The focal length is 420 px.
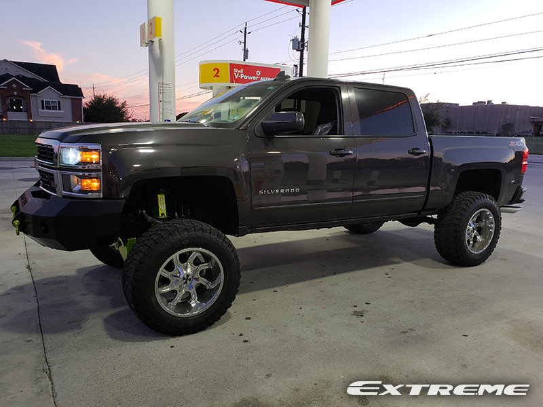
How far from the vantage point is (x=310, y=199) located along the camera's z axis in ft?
12.0

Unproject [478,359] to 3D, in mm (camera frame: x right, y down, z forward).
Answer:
(1391, 1053, 2799)

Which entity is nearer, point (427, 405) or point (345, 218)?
point (427, 405)

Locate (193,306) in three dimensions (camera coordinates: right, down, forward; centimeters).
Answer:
(-59, 78, 315)

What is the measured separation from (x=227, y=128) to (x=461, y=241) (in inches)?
117

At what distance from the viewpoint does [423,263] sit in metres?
4.98

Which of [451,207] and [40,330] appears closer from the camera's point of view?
[40,330]

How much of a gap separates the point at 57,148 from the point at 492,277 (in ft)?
14.4

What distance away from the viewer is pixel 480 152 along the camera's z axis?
4711mm

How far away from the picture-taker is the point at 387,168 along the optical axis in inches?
161

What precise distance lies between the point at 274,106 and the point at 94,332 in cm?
227

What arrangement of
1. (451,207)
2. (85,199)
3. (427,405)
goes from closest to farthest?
1. (427,405)
2. (85,199)
3. (451,207)

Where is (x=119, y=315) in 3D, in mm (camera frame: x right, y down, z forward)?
(-1241, 909, 3387)

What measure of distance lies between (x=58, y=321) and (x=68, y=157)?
1.32 meters

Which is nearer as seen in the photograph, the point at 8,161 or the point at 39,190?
the point at 39,190

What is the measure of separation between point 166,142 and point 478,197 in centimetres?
359

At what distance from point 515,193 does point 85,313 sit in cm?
499

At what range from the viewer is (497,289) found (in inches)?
163

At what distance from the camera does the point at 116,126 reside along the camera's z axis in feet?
10.1

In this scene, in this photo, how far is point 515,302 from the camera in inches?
150

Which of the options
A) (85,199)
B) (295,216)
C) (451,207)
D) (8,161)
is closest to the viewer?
(85,199)

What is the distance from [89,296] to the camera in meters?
3.73

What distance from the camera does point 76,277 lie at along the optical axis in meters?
4.20
